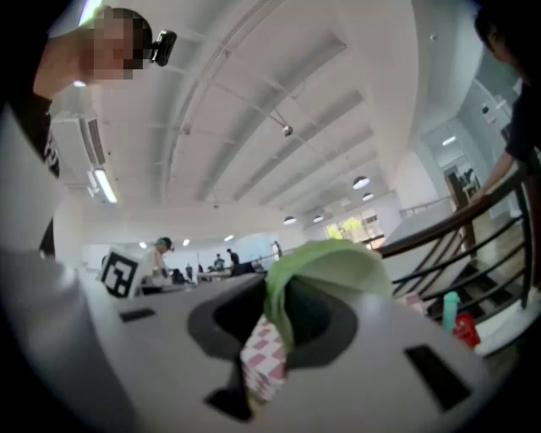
**Estimate how far the point at (273, 165) lies from the point at (299, 160) in the physical scene.**
0.88 metres.

**Estimate how far the point at (346, 173) lies from the point at (237, 186) in the physical scene.**
4.35 metres.

**Estimate how far the point at (181, 174) lies from the point at (367, 151) in the physical scene.**
6.14 metres.

**Please report the distance between the lens and the point at (273, 165).**
3.78 metres.

**Give the depth of the point at (367, 151) relative to the camera.**
3.80 metres.

**Compute the depth of the point at (299, 160) in camera coordinates.**
3.89 metres.

